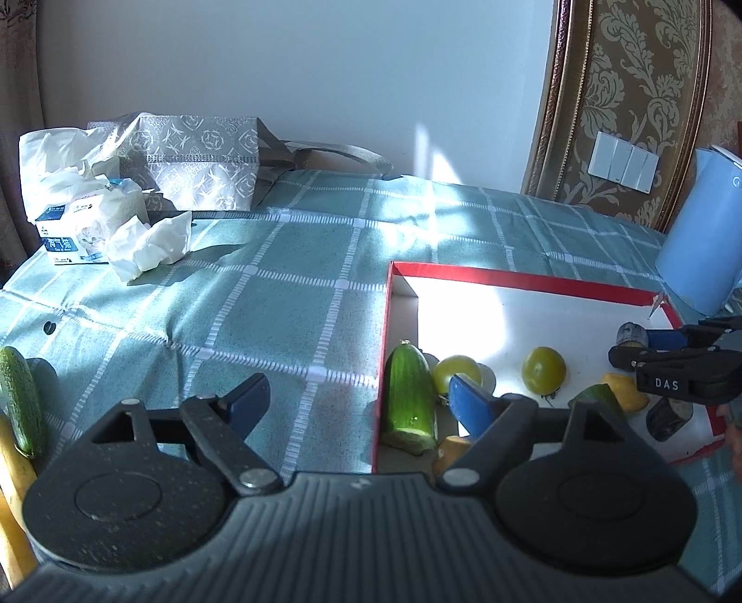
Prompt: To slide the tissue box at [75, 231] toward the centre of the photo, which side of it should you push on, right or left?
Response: left

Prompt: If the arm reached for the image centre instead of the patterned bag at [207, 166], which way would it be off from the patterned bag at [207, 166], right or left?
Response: right

